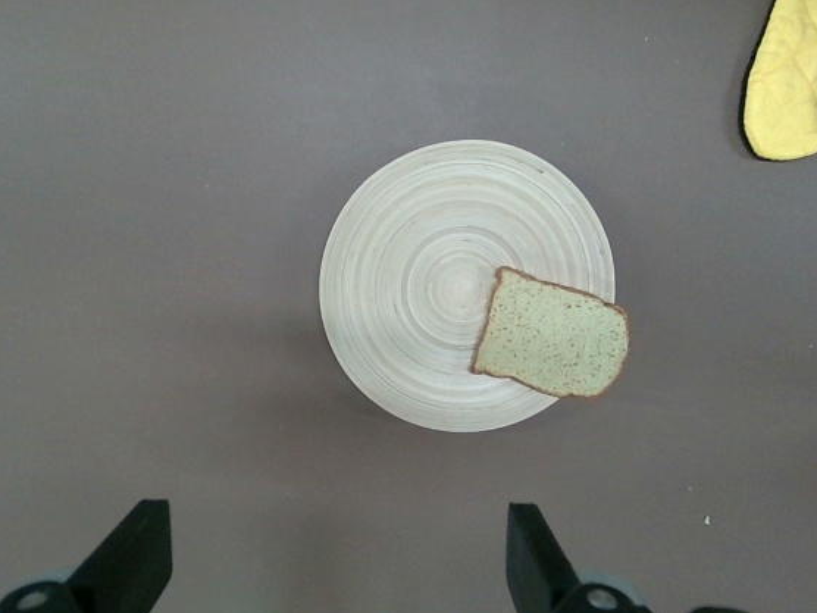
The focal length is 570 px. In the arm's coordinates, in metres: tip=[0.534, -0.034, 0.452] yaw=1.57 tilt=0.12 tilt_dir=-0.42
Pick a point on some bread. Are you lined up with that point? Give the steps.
Bread: pixel (554, 337)
Spot straight below the gripper: (388, 275)
Gap right in the image ≈ 0.165 m
Gap up in the image ≈ -0.058 m
Image right, in the arm's axes = (cos(yaw), sin(yaw)) = (cos(1.57), sin(1.57)) = (0.001, 1.000)
Image up, in the arm's axes = (-sin(yaw), cos(yaw)) = (-1.000, 0.001)
Move = gap right × image right + gap up × image up = 0.165 × (0.001, 1.000) + (-0.058) × (-1.000, 0.001) = (0.058, 0.165) m
Target = tip + move = (0.534, -0.034) + (0.058, 0.165) = (0.592, 0.131) m
Length of the move = √(0.058² + 0.165²) = 0.175 m
Lined up (within 0.02 m)? 0.175 ≥ 0.02, so no
